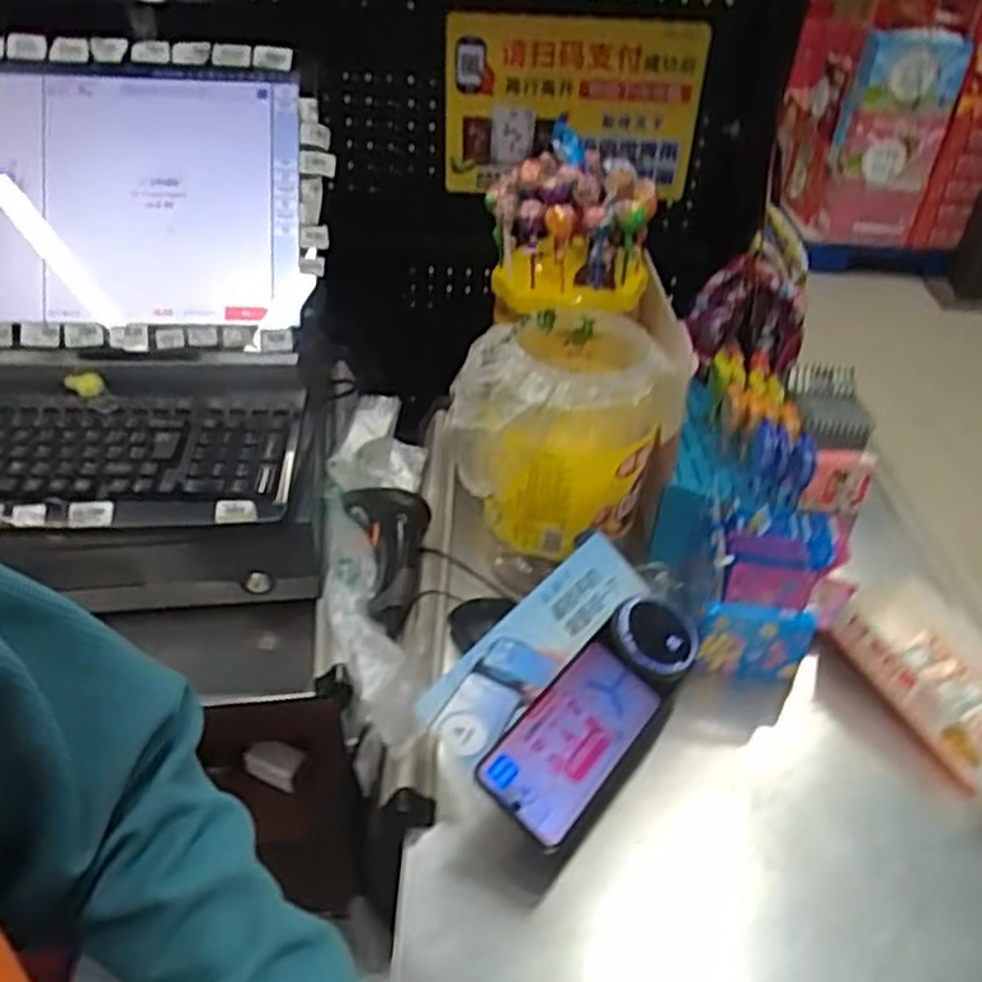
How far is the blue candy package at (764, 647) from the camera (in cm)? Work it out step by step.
Endpoints: (698, 632), (811, 645)
Physical span ≈ 9.5 cm
Span in the image = √((811 - 698)² + (645 - 632)²) = 114 px
Focal length ≈ 820 px
Depth = focal length · physical span / span in the image = 820 · 9.5 / 114 = 68.3 cm
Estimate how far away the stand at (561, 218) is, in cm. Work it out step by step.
Endpoints: (561, 119), (561, 307)
Physical span ≈ 16.9 cm
Span in the image = 307 - 119 = 188 px
Depth = focal length · physical span / span in the image = 820 · 16.9 / 188 = 73.7 cm
